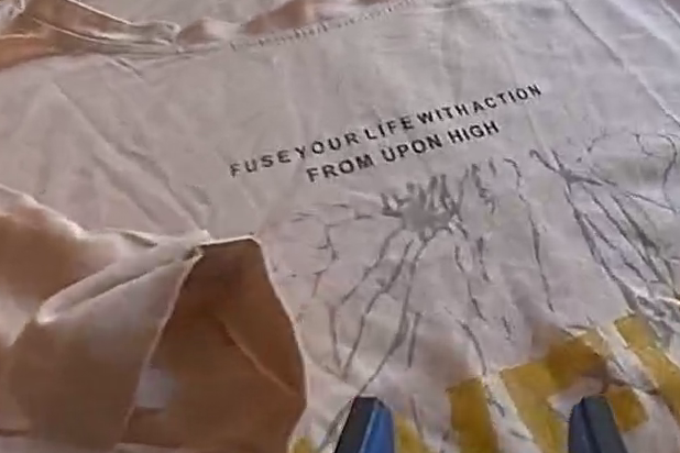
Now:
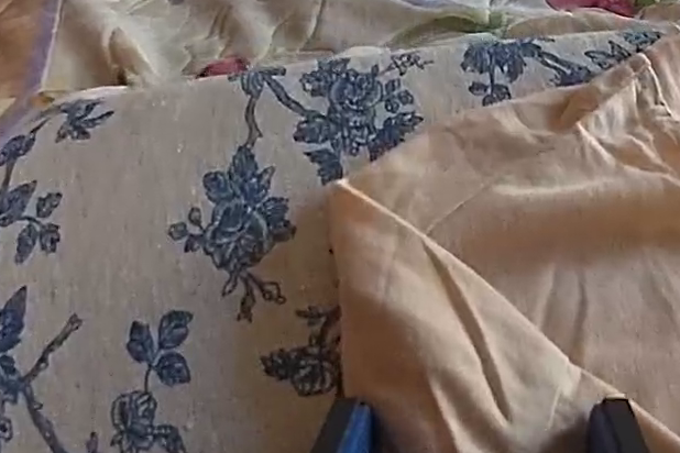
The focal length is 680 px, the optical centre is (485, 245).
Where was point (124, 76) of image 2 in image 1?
out of view
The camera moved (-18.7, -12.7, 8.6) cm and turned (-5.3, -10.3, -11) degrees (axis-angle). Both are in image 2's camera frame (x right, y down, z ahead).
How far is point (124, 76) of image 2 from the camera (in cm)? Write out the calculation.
In image 1: out of view, so can't triangulate
Depth by eye: about 53.8 cm
